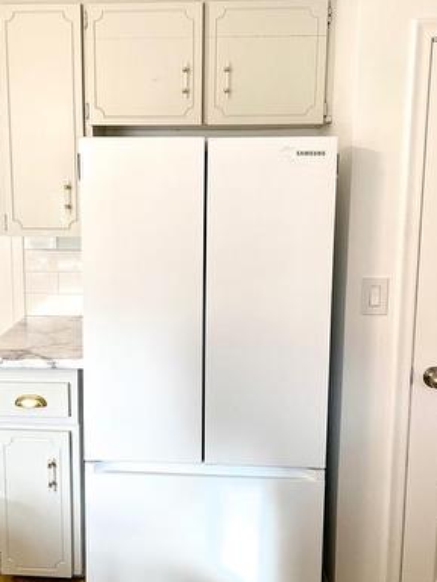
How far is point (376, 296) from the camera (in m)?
1.706
